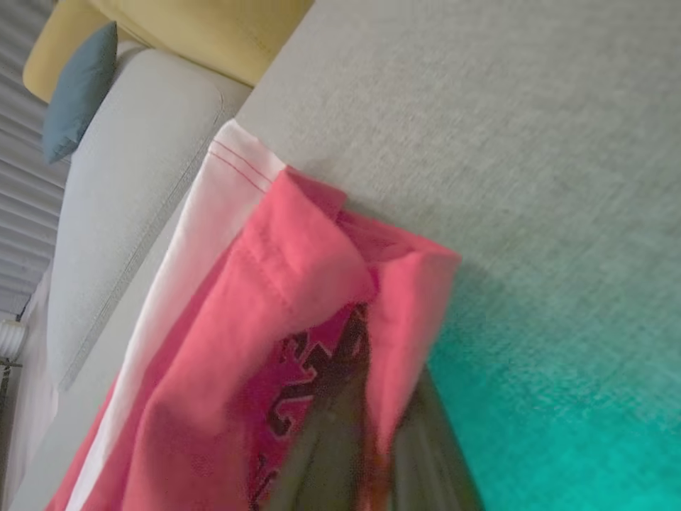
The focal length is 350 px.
Operator: Ranking the surface at (609, 40) and the surface at (261, 66) by distance from the camera, which comes out farther?
Robot: the surface at (261, 66)
Operator: Ranking the surface at (616, 456) and the surface at (649, 55) by distance from the camera, which comes out farther?
Robot: the surface at (649, 55)
Operator: Ranking the surface at (579, 53) and the surface at (123, 249) by distance from the camera, which comes out farther?
Robot: the surface at (123, 249)
